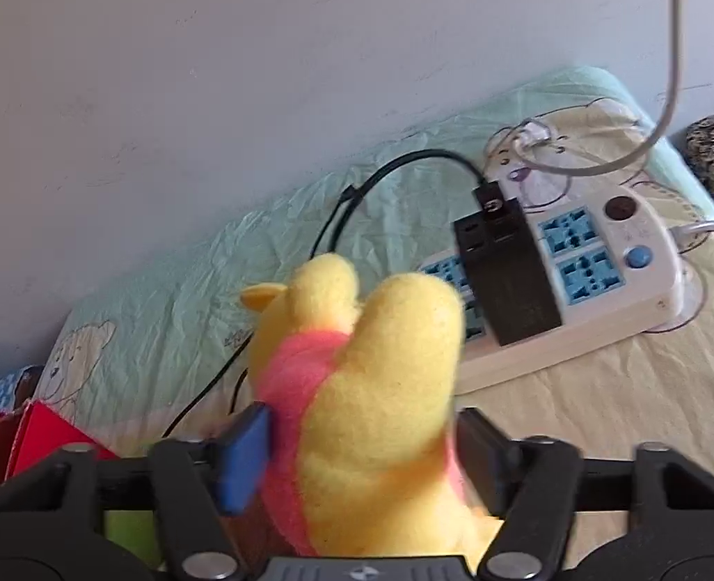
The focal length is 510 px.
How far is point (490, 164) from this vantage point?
0.457 m

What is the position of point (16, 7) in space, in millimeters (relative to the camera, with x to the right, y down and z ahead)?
(-386, -318, 427)

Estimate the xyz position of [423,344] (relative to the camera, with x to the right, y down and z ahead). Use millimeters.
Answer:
(17, 14, 129)

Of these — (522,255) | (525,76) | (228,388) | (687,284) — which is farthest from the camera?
(525,76)

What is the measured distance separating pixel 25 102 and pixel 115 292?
29.3 cm

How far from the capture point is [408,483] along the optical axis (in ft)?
0.420

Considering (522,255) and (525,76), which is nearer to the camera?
(522,255)

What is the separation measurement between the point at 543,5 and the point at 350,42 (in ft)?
0.691

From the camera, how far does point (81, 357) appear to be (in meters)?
0.608

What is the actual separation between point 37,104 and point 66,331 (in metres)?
0.335

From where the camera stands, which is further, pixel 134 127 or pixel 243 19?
pixel 134 127

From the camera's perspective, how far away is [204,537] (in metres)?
0.063

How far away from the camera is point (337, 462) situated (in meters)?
0.127

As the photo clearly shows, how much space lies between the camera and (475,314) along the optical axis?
31.1cm

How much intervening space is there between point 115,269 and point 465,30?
561 mm

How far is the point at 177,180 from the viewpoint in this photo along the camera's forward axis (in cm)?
60.2

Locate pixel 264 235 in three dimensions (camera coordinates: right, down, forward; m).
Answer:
(-0.102, -0.061, 0.569)

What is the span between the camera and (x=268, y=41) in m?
0.493

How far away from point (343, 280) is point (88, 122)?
51.5cm

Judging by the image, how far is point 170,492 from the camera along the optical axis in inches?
2.96

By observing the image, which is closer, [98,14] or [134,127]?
[98,14]

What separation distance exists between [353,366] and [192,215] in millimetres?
561

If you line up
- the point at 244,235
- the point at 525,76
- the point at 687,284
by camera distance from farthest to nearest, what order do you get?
the point at 244,235 → the point at 525,76 → the point at 687,284
